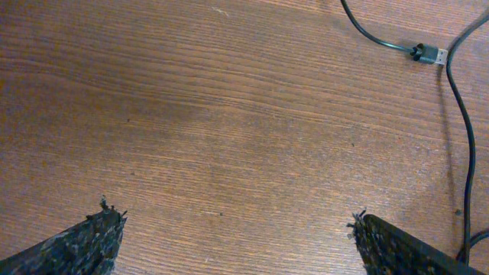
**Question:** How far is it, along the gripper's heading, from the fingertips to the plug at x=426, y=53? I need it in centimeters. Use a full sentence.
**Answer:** To be level with the plug at x=426, y=53, the gripper must still advance 15.7 cm.

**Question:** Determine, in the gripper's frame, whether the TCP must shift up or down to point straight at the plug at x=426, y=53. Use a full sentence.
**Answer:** For pointing at the plug at x=426, y=53, the required vertical shift in the gripper frame is up.

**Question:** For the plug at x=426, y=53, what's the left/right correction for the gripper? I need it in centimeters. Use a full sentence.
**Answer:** Compared with the fingertips, the plug at x=426, y=53 sits off to the side by 16.1 cm right.

